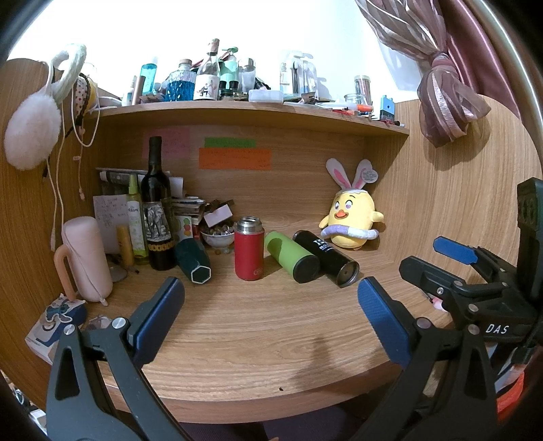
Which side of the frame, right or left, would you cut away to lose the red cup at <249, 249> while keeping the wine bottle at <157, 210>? Right.
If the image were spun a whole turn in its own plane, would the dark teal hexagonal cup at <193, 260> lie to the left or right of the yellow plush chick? Left.
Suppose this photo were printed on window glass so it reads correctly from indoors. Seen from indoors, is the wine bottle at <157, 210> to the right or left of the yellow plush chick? Left.
